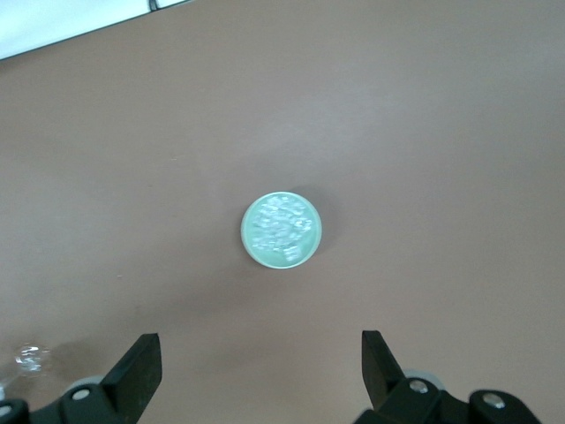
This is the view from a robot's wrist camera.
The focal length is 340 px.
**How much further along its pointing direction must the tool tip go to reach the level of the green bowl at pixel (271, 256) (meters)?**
0.442

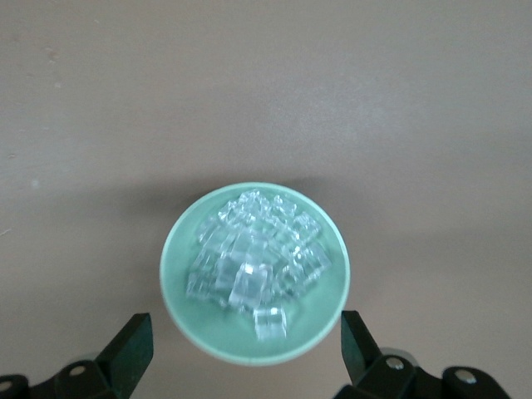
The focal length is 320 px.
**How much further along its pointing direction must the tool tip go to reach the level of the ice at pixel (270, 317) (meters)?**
0.081

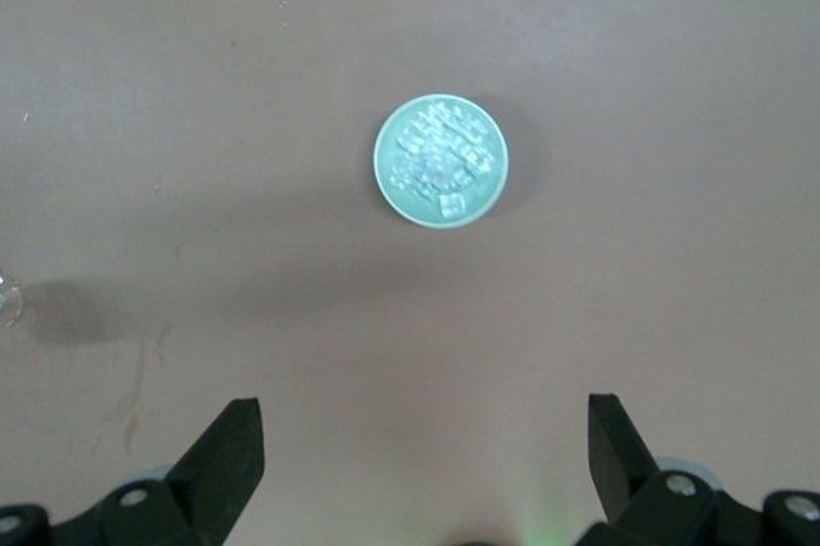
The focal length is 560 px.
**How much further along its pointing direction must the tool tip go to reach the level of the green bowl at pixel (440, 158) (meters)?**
0.423

